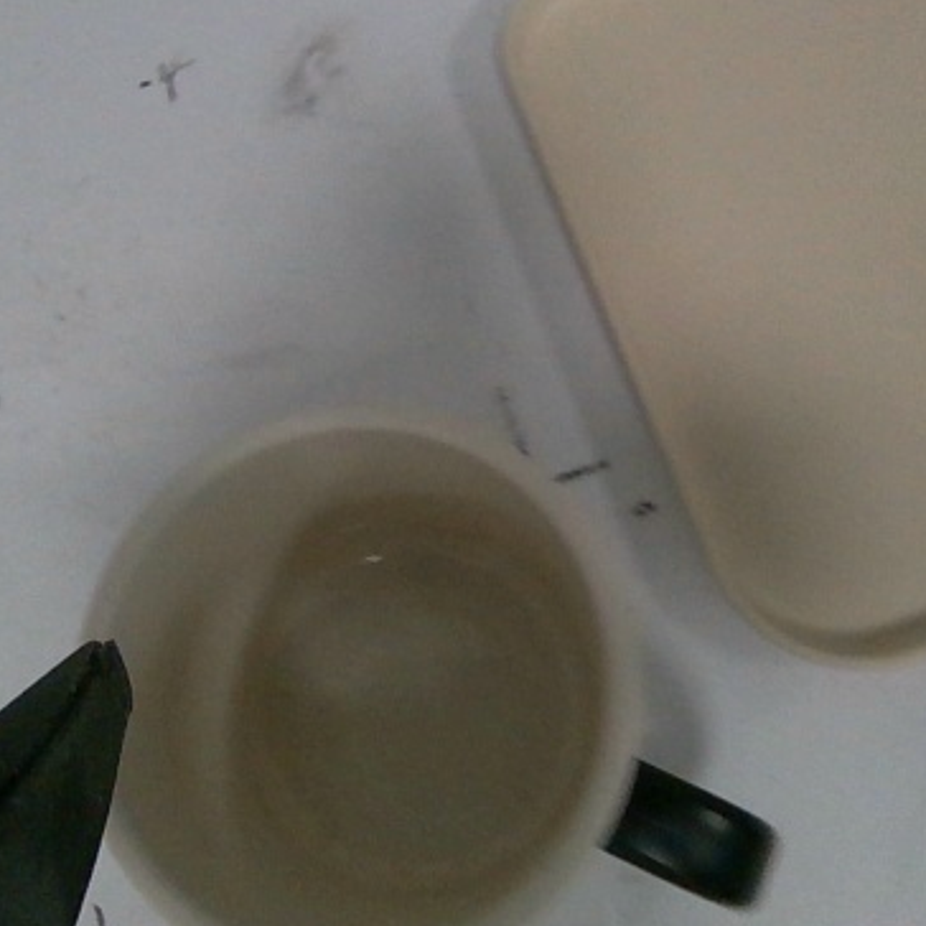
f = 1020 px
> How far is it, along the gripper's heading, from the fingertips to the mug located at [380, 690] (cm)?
around 10.7 centimetres
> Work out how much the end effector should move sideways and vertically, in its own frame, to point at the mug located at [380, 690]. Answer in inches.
left: 0.8 inches, down: 4.3 inches
